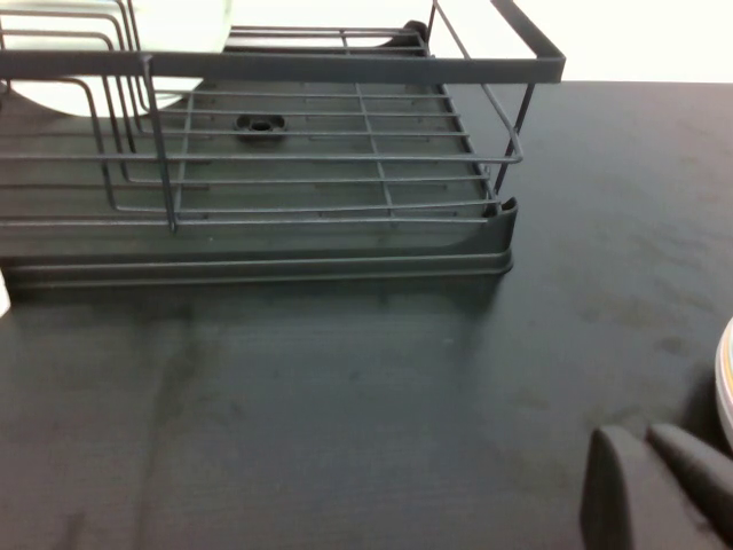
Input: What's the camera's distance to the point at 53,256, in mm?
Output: Somewhere near 371 millimetres.
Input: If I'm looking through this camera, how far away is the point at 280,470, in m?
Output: Close to 0.290 metres.
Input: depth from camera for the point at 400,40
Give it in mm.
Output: Looks like 616 millimetres.
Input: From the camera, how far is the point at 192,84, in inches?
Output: Depth: 20.2 inches.
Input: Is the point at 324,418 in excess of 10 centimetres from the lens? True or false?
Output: True.
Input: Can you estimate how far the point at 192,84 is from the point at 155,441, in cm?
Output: Somewhere around 30.8 centimetres.
